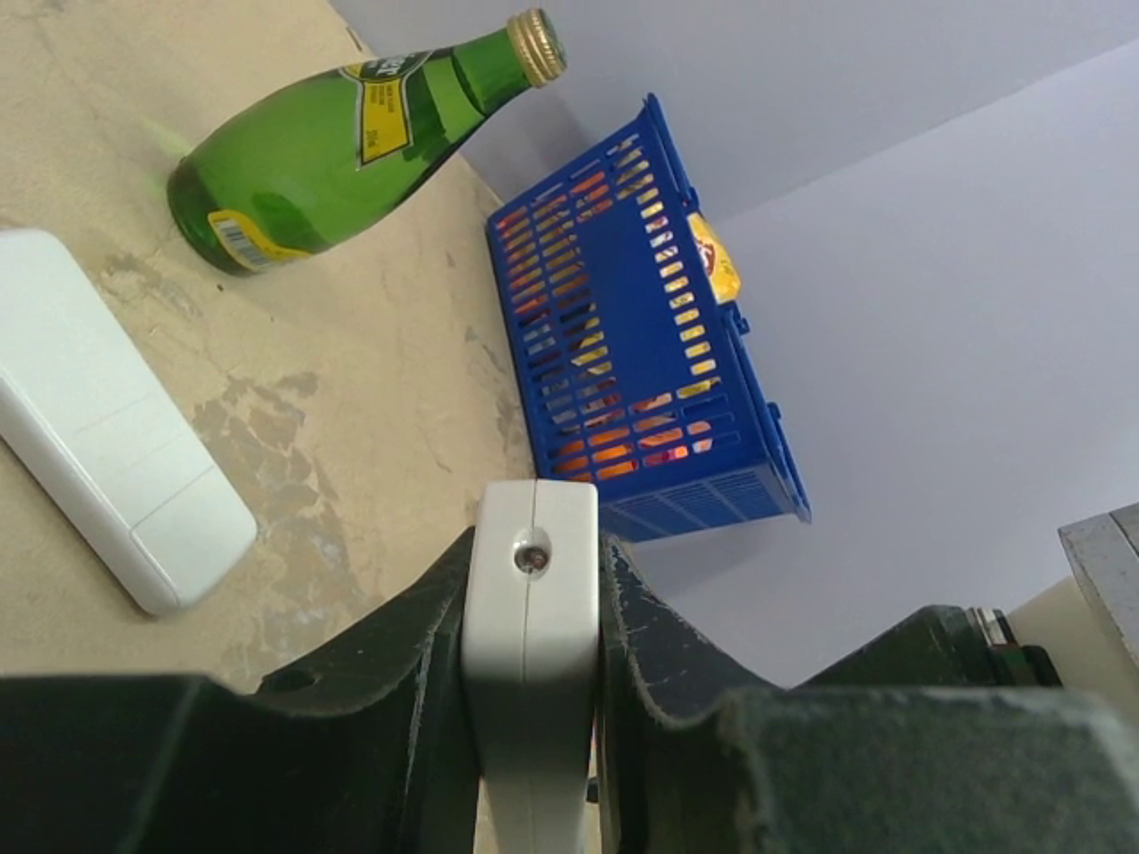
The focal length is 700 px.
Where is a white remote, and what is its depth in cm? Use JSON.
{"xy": [89, 417], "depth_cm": 22.3}
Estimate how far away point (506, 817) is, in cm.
13.7
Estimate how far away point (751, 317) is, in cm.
88.4
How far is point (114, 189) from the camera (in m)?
0.29
